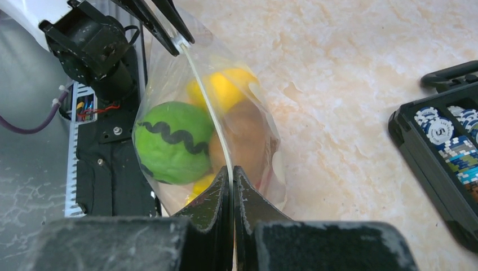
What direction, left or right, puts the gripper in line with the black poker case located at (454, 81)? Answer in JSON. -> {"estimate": "right"}
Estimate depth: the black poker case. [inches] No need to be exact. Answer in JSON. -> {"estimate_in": 15}
